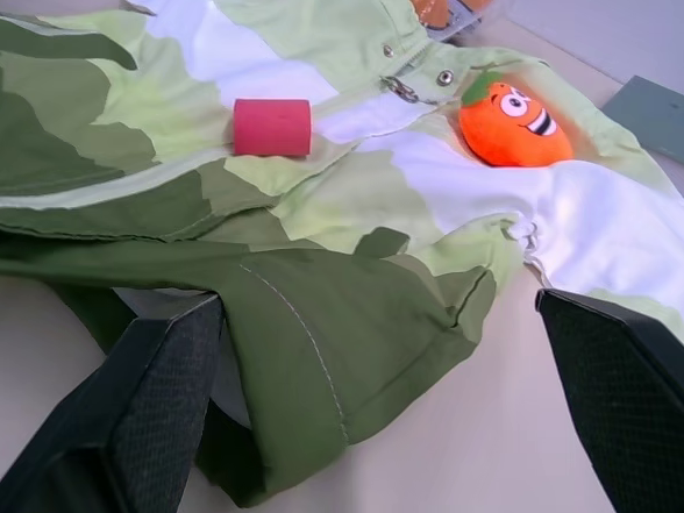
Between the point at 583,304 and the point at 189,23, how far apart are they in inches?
15.89

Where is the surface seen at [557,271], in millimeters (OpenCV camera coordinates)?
(131, 9, 276)

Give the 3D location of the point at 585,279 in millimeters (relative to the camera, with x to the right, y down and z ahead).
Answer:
(147, 14, 274)

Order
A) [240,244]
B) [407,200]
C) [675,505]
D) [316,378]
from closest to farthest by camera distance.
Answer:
1. [675,505]
2. [316,378]
3. [240,244]
4. [407,200]

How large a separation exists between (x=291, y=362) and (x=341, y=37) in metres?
0.402

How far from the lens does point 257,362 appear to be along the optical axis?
0.347 feet

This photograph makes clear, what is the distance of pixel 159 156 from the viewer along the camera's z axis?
0.267 meters

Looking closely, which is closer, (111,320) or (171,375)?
(171,375)

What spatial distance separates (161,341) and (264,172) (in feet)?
0.720

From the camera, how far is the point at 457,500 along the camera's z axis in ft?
0.555

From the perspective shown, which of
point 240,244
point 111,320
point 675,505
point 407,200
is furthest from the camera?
point 407,200

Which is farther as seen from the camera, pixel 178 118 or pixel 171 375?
pixel 178 118

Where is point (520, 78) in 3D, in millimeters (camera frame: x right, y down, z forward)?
(144, -143, 368)

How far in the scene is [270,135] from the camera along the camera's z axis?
0.948ft

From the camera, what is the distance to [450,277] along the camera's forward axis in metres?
0.196

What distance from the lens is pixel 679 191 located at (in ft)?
1.354

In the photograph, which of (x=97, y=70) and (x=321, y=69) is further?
(x=321, y=69)

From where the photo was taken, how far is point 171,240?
0.213 metres

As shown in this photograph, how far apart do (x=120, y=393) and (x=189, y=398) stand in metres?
0.018

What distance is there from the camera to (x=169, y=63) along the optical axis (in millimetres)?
341

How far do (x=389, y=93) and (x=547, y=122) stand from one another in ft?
0.419

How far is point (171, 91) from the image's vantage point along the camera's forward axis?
1.042ft

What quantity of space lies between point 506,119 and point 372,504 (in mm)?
279
